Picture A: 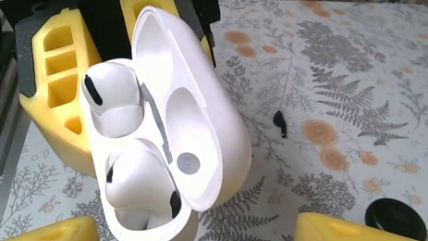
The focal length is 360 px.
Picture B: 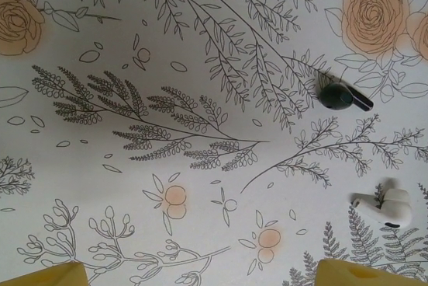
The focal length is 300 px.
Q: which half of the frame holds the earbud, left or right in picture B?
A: right
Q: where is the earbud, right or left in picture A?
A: left
